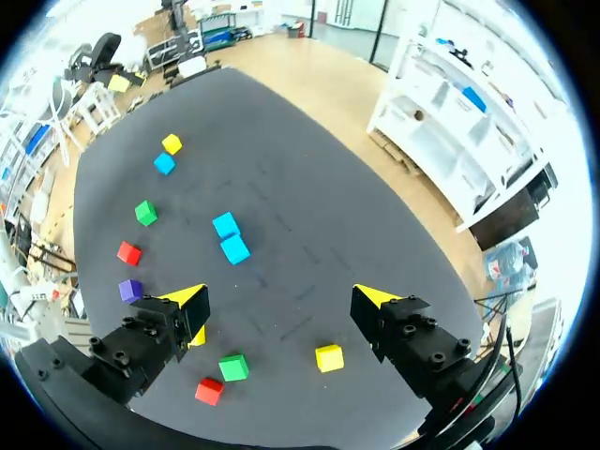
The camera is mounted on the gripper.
- Work out how far the point at <336, 224> is from the point at <396, 220>. I need it in m.
= 0.121
- Camera-to-point at <393, 270> range in m?
= 0.289
- Given the point at <396, 220> and the point at <239, 246>, return the one closer to the camera.
= point at <239, 246>
- Along the viewing direction, how far away is the point at <279, 196> in m?
= 0.341
- What is the true 3D distance from the point at <279, 196> to the point at <219, 177> in m?
= 0.122
